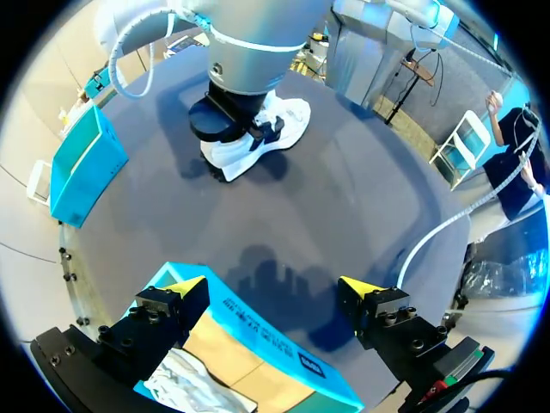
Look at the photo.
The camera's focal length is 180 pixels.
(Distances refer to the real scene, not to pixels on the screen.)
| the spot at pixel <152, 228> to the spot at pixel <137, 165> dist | 20.6 cm |
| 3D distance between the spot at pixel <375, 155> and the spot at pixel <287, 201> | 28.3 cm |
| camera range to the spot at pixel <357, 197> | 38.0 cm |
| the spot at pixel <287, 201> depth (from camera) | 37.2 cm |
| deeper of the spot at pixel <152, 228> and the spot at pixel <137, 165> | the spot at pixel <137, 165> |
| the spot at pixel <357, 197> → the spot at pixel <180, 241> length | 39.9 cm |
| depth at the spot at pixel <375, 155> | 42.0 cm |
